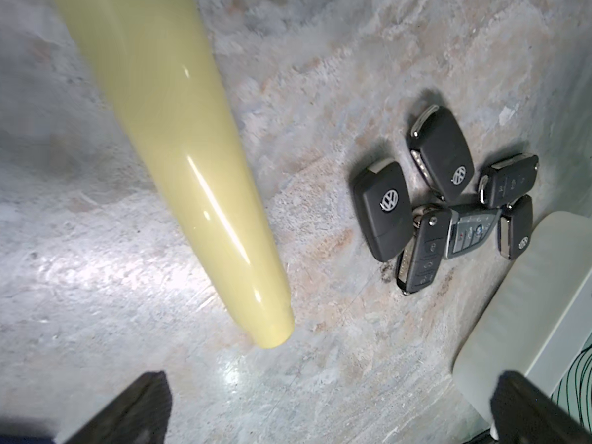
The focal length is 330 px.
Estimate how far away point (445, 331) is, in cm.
33.5
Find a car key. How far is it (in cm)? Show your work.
Position in the image: (421, 258)
Edge pixels: (408, 294), (437, 206)
Size in pixels = sqrt((437 - 408)**2 + (294 - 206)**2) = 93 px
Actual size ~ 6.4 cm
Distance from the camera = focal length * actual size / size in pixels = 330 * 6.4 / 93 = 22.7 cm
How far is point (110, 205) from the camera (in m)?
0.128
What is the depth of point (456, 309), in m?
0.331
